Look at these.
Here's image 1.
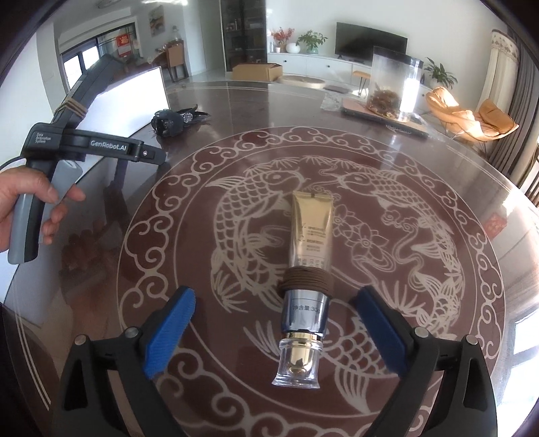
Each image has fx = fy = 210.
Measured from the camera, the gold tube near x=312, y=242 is 11.6 cm away.
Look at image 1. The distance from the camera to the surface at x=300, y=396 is 8.3 cm.
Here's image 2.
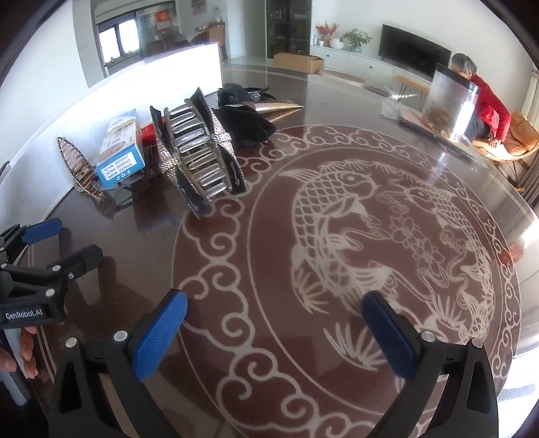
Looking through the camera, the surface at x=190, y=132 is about 12.7 cm away.
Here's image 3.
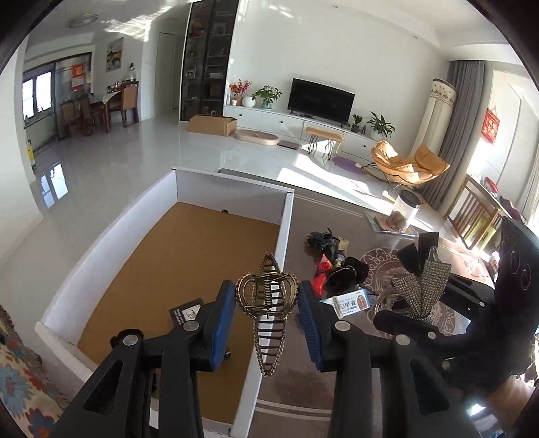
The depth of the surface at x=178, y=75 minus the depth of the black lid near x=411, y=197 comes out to 267.2 cm.
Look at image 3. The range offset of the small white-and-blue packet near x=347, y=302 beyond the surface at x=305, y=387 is 9.8 cm.
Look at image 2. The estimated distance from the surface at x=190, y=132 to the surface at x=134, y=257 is 10.2 cm.
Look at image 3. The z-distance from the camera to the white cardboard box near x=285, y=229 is 37.0 cm.
